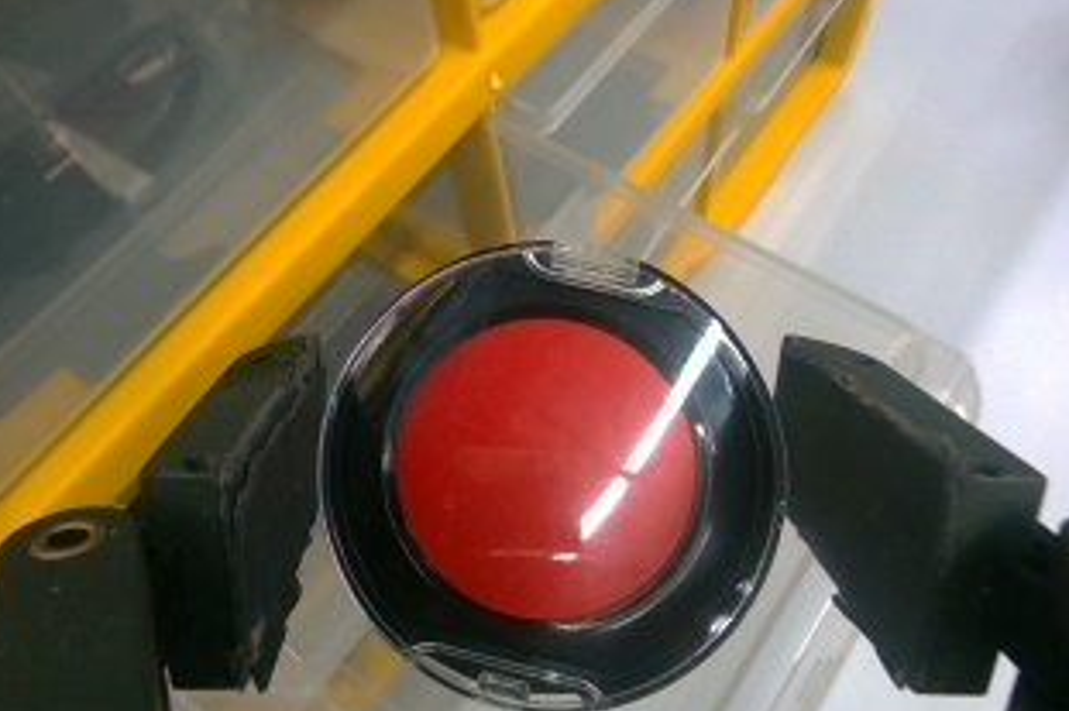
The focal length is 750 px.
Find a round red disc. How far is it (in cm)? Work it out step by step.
Pixel: (541, 444)
Edges: (397, 470), (696, 470)
Span in the image = 696 − 397 = 299 px
Actual span ≈ 3.3 cm
Distance = focal length × actual span / span in the image = 750 × 3.3 / 299 = 8.3 cm
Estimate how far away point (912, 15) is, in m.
0.423
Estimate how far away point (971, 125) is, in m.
0.383
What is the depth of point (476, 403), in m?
0.085
